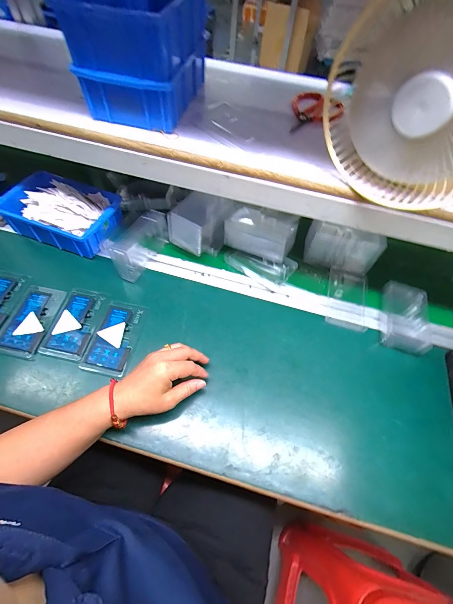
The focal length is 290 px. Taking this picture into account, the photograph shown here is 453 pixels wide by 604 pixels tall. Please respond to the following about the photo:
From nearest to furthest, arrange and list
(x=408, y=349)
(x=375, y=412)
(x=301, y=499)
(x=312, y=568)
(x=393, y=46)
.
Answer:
(x=393, y=46)
(x=301, y=499)
(x=375, y=412)
(x=408, y=349)
(x=312, y=568)

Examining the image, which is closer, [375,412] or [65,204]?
[375,412]

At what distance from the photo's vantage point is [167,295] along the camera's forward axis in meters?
0.523

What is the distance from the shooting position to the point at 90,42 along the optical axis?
29.2 centimetres

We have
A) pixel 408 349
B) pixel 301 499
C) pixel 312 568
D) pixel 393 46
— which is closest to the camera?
pixel 393 46

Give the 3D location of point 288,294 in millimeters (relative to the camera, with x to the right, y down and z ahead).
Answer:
(121, -16, 560)

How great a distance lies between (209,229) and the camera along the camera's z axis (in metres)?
0.557

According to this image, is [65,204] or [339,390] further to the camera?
[65,204]

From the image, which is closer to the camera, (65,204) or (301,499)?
(301,499)

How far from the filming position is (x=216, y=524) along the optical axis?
460 mm

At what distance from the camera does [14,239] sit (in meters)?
0.597

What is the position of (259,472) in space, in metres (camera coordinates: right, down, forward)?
(0.047, 0.239, 0.399)

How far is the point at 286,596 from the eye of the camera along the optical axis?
2.483 ft

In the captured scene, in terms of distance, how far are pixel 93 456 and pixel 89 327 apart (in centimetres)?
22.5

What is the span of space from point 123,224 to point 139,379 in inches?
14.36

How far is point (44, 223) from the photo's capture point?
51.8 centimetres

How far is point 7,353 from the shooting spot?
0.466m

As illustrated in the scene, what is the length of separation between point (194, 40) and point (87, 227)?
1.131ft

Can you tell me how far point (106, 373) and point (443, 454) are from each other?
52.4cm

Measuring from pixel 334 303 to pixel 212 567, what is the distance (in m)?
0.465

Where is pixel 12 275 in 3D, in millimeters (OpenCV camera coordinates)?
(-395, -49, 526)

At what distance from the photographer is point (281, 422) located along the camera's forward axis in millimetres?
434

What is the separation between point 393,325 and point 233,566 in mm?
469
